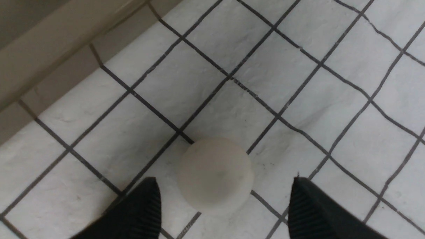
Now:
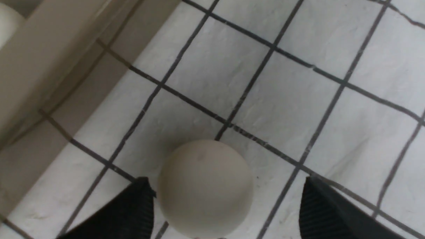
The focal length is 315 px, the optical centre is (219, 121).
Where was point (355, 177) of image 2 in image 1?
[317, 131]
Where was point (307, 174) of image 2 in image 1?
[282, 123]
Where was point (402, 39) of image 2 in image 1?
[367, 41]
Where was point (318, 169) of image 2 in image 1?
[291, 120]
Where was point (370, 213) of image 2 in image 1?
[324, 157]
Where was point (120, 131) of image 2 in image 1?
[146, 66]
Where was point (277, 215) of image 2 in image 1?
[256, 147]
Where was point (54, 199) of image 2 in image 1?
[86, 106]
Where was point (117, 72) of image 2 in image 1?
[150, 21]
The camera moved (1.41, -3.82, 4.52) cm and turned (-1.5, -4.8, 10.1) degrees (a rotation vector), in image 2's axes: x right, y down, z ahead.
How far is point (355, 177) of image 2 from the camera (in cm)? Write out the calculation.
Match in image 1: (317, 131)
Lens distortion: small
Without the rotation = (317, 131) rotated by (1.5, 4.8, -10.1) degrees = (346, 103)
Parallax in y = 103 − 177 = -74 px
Pixels from centre = 103 − 121 = -18 px
Depth = (focal length × move down − pixels from centre × move ahead) ÷ parallax = (315 × (-3.82) − (-18) × 4.52) ÷ (-74) = (-1203.3 − (-81.36)) ÷ (-74) = -1121.94 ÷ (-74) = 15.2 cm
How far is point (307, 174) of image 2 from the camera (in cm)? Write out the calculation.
Match in image 1: (282, 123)
Lens distortion: small
Without the rotation = (282, 123) rotated by (1.5, 4.8, -10.1) degrees = (309, 101)
Parallax in y = 101 − 174 = -73 px
Pixels from centre = 101 − 121 = -20 px
Depth = (focal length × move down − pixels from centre × move ahead) ÷ parallax = (315 × (-3.82) − (-20) × 4.52) ÷ (-73) = (-1203.3 − (-90.4)) ÷ (-73) = -1112.9 ÷ (-73) = 15.2 cm
